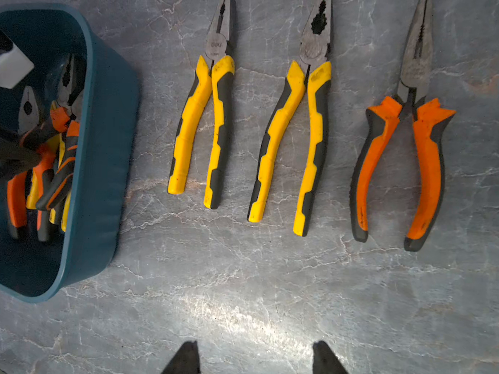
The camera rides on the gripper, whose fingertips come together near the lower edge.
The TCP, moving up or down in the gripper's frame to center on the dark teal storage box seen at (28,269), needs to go 8.4 centimetres down.
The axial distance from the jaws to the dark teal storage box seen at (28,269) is 15.6 centimetres.
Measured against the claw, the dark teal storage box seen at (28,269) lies left.
